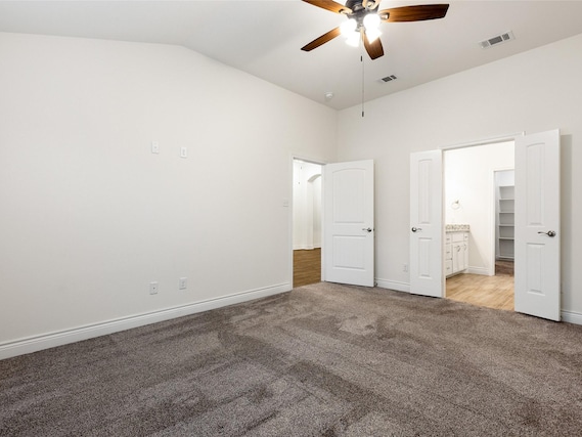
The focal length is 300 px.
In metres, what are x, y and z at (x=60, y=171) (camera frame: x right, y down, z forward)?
(-2.04, -0.42, 2.64)

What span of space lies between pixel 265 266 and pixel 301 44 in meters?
2.82

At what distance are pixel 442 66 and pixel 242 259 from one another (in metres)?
3.61

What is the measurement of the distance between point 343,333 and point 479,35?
3.40 m

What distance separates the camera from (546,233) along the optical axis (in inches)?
126

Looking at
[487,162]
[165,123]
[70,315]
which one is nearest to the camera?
[70,315]

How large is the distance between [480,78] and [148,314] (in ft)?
16.1

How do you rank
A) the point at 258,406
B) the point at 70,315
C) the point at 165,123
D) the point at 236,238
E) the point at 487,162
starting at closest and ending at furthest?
the point at 258,406 → the point at 70,315 → the point at 165,123 → the point at 236,238 → the point at 487,162

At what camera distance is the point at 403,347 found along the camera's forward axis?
8.37ft

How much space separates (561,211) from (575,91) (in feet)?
4.21

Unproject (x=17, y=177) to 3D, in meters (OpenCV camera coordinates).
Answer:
(-2.26, -0.34, 2.46)

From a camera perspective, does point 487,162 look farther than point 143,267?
Yes

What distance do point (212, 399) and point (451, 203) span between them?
6157 mm

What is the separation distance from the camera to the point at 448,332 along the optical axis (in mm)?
2902

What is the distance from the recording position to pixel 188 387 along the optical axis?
1.97m

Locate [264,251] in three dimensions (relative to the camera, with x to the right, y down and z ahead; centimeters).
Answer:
(-38, 47, 423)

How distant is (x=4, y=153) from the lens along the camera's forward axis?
2403 millimetres

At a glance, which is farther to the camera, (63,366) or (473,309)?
(473,309)

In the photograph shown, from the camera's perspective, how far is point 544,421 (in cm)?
162

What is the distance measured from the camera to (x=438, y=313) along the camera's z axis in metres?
3.47

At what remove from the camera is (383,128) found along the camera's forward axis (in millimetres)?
4818

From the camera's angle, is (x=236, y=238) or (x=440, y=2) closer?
(x=440, y=2)

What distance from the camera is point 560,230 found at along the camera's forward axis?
3.19m
